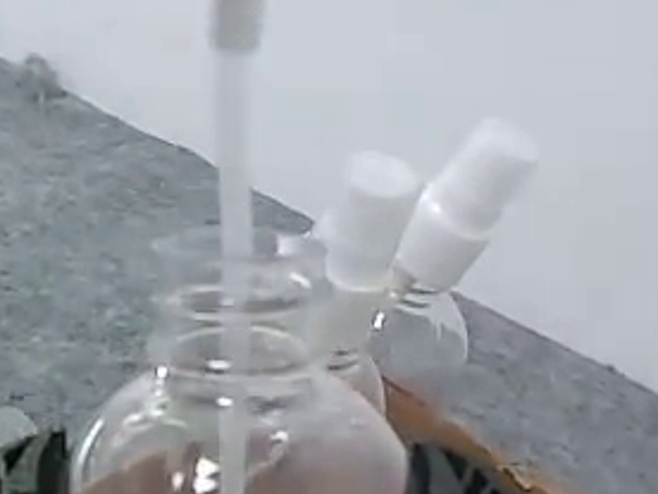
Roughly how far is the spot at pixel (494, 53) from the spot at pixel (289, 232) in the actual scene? 127 millimeters
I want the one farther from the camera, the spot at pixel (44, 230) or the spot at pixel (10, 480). The spot at pixel (44, 230)
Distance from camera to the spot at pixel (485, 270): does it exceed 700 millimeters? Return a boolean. False
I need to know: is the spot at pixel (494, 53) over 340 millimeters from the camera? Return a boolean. True
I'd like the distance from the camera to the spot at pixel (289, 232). 520 millimeters
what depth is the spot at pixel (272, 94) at 536 millimeters
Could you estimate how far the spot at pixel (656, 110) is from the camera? 455 millimeters
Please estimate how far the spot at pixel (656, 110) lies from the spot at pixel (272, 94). 183 millimeters
